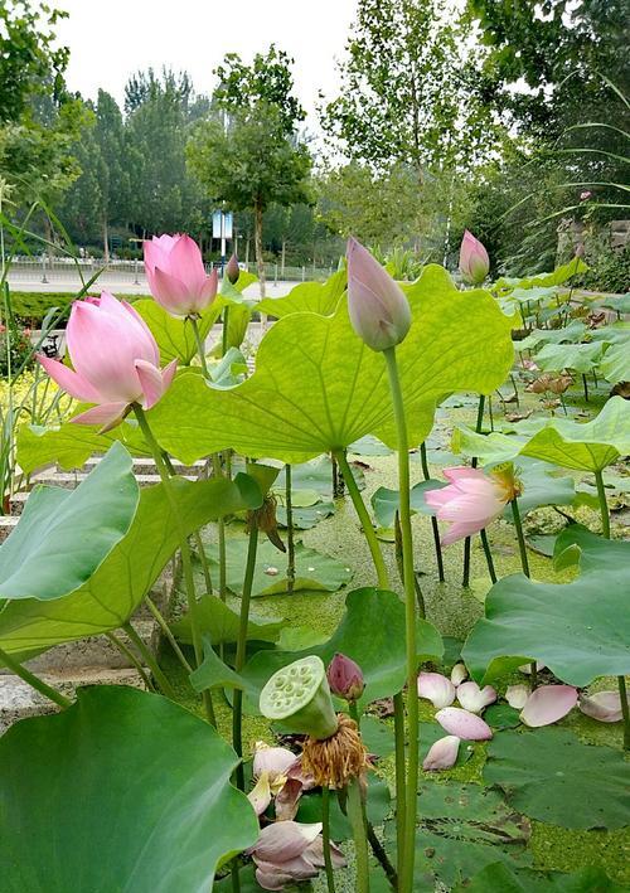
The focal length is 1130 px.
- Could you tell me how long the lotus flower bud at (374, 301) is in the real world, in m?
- Approx. 0.102 m
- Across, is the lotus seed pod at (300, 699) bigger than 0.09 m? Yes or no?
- No
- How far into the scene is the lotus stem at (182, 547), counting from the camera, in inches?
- Approx. 46.3 in
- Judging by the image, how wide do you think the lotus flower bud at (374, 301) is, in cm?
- Approx. 5.1 cm
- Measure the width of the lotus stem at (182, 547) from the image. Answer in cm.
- Approx. 0.8 cm
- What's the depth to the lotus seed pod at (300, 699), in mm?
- Approx. 894 mm
